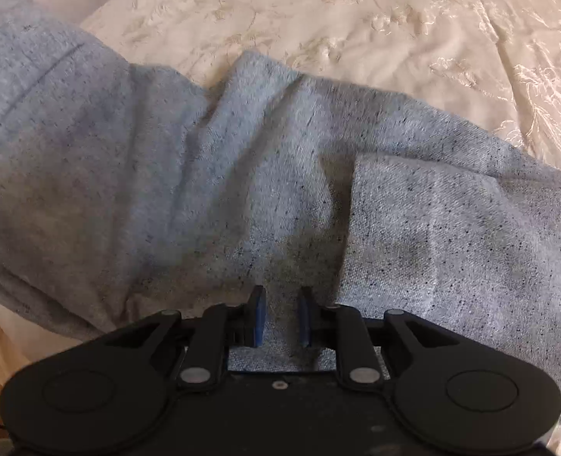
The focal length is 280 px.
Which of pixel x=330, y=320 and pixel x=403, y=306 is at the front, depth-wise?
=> Pixel x=330, y=320
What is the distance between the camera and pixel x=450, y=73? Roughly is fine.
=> 8 inches
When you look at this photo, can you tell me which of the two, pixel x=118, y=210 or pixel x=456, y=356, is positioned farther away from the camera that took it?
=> Pixel x=118, y=210
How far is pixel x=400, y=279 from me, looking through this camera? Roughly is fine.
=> 6 inches
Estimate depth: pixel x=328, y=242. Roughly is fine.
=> 6 inches
